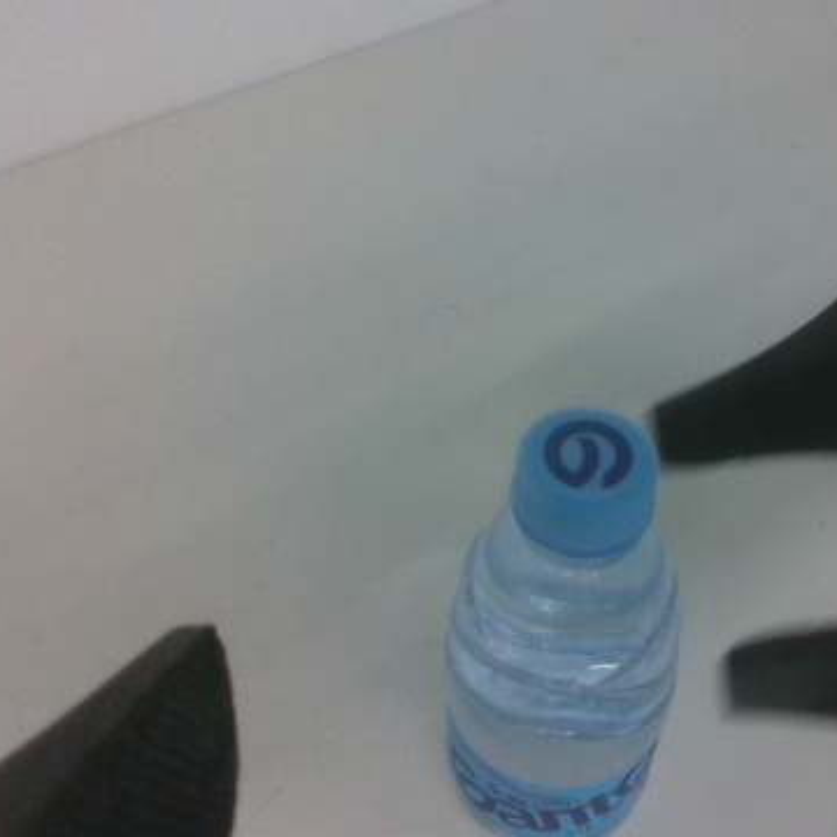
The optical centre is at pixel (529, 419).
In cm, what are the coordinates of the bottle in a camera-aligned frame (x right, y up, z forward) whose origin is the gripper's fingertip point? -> (0.4, -1.8, 13.0)
